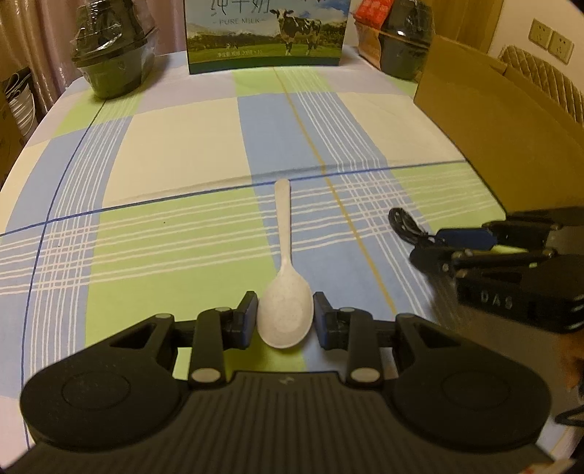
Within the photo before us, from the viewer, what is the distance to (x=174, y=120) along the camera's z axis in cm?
28.1

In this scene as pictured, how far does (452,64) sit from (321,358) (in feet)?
1.214

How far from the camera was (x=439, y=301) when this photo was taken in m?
0.183

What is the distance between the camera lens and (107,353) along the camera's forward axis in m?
0.060

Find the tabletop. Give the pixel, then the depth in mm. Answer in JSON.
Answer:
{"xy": [175, 145], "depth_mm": 255}

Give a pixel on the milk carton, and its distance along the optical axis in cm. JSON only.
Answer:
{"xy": [266, 32], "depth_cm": 33.6}

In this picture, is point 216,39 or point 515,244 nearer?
point 515,244

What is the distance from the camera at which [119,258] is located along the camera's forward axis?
0.180 meters

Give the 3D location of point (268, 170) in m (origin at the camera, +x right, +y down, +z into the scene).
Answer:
(-0.020, -0.059, 0.243)

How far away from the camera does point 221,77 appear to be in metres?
0.354

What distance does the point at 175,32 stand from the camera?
89.0 cm

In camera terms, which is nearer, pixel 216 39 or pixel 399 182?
pixel 399 182

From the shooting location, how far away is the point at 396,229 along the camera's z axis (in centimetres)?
21.4

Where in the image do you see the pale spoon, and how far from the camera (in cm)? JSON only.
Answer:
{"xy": [285, 313], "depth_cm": 15.3}

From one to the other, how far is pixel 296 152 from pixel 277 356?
0.620 feet

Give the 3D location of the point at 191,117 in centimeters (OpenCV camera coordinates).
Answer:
(-11.5, -13.9, 28.6)

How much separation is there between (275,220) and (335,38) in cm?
36.7

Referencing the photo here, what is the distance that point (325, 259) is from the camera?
7.73 inches

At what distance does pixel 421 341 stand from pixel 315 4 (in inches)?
17.92

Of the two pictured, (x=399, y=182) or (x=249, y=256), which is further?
(x=399, y=182)
